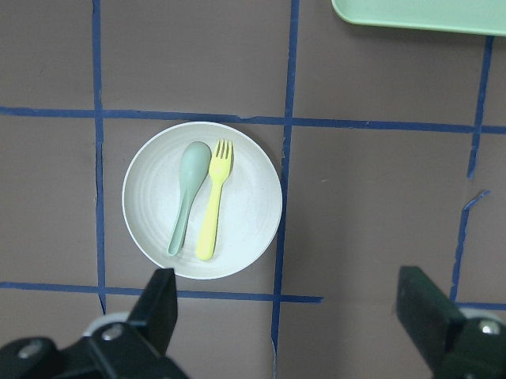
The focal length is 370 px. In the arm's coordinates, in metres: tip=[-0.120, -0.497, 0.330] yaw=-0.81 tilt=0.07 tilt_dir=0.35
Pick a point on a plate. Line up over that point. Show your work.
Plate: at (251, 200)
Spot straight below the gripper: (267, 183)
Offset right in the image ≈ -0.021 m
Offset up in the image ≈ -0.023 m
Image right, in the arm's axes = (cos(yaw), sin(yaw)) = (cos(-0.81), sin(-0.81)) = (0.689, -0.724)
Image up, in the arm's axes = (-sin(yaw), cos(yaw)) = (0.724, 0.689)
Move = offset right * image right + offset up * image up = -0.021 * (0.689, -0.724) + (-0.023) * (0.724, 0.689) = (-0.031, -0.001) m
Target = tip + move = (-0.120, -0.497) + (-0.031, -0.001) = (-0.151, -0.498) m
Distance to move = sqrt((-0.031)^2 + (-0.001)^2) = 0.031 m
Lined up before the move (within 0.02 m)? 0.031 >= 0.02, so no
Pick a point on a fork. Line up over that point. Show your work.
Fork: at (220, 165)
Spot straight below the gripper: (267, 183)
Offset right in the image ≈ -0.059 m
Offset up in the image ≈ 0.024 m
Image right, in the arm's axes = (cos(yaw), sin(yaw)) = (cos(-0.81), sin(-0.81)) = (0.689, -0.724)
Image up, in the arm's axes = (-sin(yaw), cos(yaw)) = (0.724, 0.689)
Move = offset right * image right + offset up * image up = -0.059 * (0.689, -0.724) + 0.024 * (0.724, 0.689) = (-0.023, 0.059) m
Target = tip + move = (-0.120, -0.497) + (-0.023, 0.059) = (-0.143, -0.438) m
Distance to move = sqrt((-0.023)^2 + 0.059^2) = 0.063 m
Lined up before the move (within 0.02 m)? 0.063 >= 0.02, so no
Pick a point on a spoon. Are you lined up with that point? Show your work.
Spoon: at (195, 158)
Spot straight below the gripper: (267, 183)
Offset right in the image ≈ -0.088 m
Offset up in the image ≈ 0.034 m
Image right, in the arm's axes = (cos(yaw), sin(yaw)) = (cos(-0.81), sin(-0.81)) = (0.689, -0.724)
Image up, in the arm's axes = (-sin(yaw), cos(yaw)) = (0.724, 0.689)
Move = offset right * image right + offset up * image up = -0.088 * (0.689, -0.724) + 0.034 * (0.724, 0.689) = (-0.036, 0.087) m
Target = tip + move = (-0.120, -0.497) + (-0.036, 0.087) = (-0.156, -0.410) m
Distance to move = sqrt((-0.036)^2 + 0.087^2) = 0.094 m
Lined up (within 0.02 m)? 0.094 >= 0.02, so no
